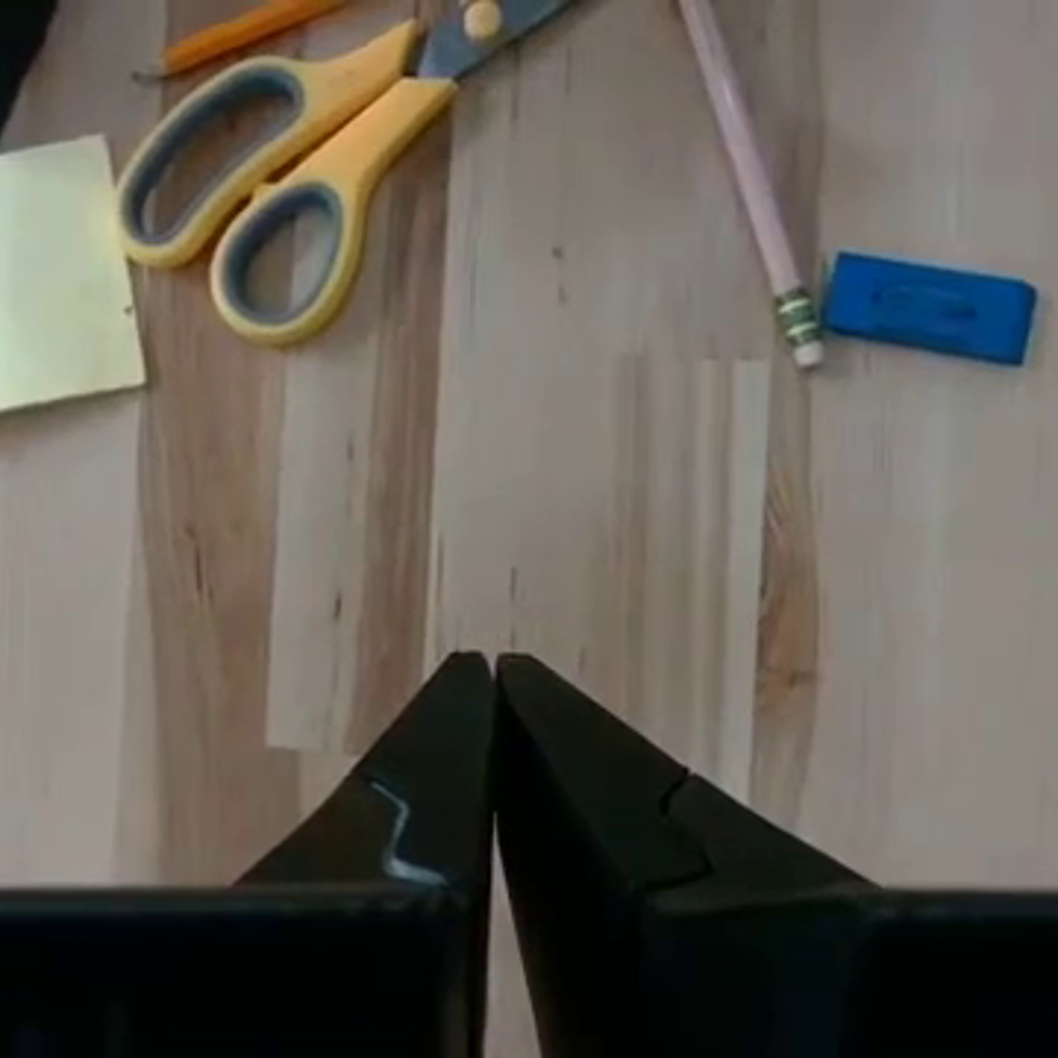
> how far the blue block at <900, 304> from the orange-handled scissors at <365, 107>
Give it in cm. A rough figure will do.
15
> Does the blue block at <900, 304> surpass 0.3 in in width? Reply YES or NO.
YES
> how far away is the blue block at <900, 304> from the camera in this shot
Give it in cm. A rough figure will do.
24
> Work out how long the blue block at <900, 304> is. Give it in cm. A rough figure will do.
5
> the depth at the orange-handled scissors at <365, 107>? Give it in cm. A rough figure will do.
26
